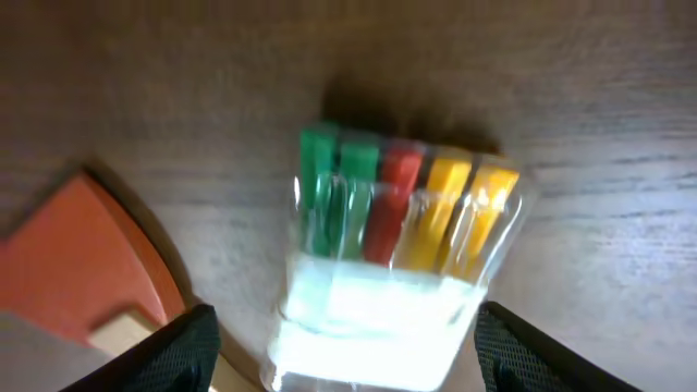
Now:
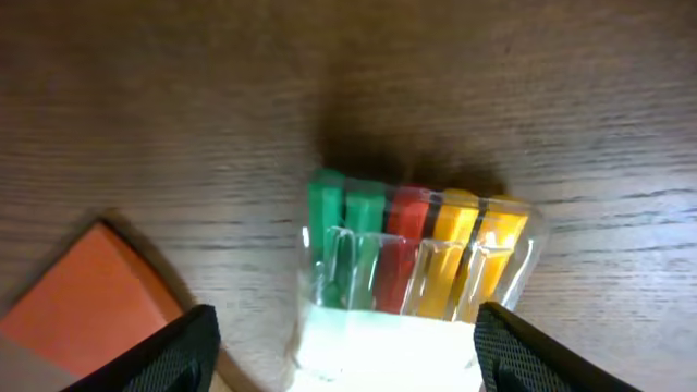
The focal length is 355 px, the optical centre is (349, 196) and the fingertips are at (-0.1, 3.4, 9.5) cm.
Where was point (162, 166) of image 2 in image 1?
[149, 114]
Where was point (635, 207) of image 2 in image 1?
[621, 172]
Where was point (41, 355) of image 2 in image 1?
[17, 309]
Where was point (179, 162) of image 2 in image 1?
[166, 111]
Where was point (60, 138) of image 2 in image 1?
[39, 82]
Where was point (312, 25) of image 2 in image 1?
out of view
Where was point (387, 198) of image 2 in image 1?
[381, 150]
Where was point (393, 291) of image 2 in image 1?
[384, 242]
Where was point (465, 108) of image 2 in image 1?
[465, 63]
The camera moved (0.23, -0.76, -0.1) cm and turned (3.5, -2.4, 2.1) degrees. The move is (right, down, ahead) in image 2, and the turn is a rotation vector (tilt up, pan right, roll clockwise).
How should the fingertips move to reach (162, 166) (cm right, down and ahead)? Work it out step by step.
In image 1: (149, 114)
Lens distortion: small
Corrected for the turn = (149, 114) rotated by (-3.5, 2.4, -2.1) degrees = (168, 145)
Shift in y = 145 − 166 = -21 px
Pixels from centre = 145 − 196 = -51 px
Depth = (focal length × move down − pixels from centre × move ahead) ÷ shift = (355 × (-0.76) − (-51) × (-0.1)) ÷ (-21) = (-269.8 − 5.1) ÷ (-21) = -274.9 ÷ (-21) = 13.1 cm
Right of the camera = (x − centre x) × depth ÷ focal length = (162 − 349) × 13.1 ÷ 355 = -6.9 cm
Down from the camera = (y − centre y) × depth ÷ focal length = (166 − 196) × 13.1 ÷ 355 = -1.1 cm
Offset = (right, down, depth) − fingertips = (-6.9, -1.1, 13.1) − (-0.1, 3.4, 9.5) = (-6.8, -4.5, 3.6) cm
Between the fingers? no
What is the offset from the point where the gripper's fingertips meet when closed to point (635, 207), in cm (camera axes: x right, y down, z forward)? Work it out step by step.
In image 1: (621, 172)
Lens distortion: small
Corrected for the turn = (621, 172) rotated by (-3.5, 2.4, -2.1) degrees = (644, 183)
Shift in y = 183 − 207 = -24 px
Pixels from centre = 183 − 196 = -13 px
Depth = (focal length × move down − pixels from centre × move ahead) ÷ shift = (355 × (-0.76) − (-13) × (-0.1)) ÷ (-24) = (-269.8 − 1.3) ÷ (-24) = -271.1 ÷ (-24) = 11.3 cm
Right of the camera = (x − centre x) × depth ÷ focal length = (635 − 349) × 11.3 ÷ 355 = 9.1 cm
Down from the camera = (y − centre y) × depth ÷ focal length = (207 − 196) × 11.3 ÷ 355 = 0.4 cm
Offset = (right, down, depth) − fingertips = (9.1, 0.4, 11.3) − (-0.1, 3.4, 9.5) = (9.2, -3.0, 1.8) cm
Between the fingers? no
